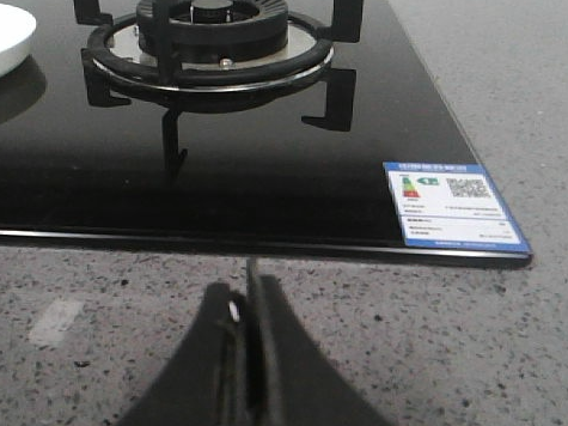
required lateral move for the blue label at (452, 202): Right.
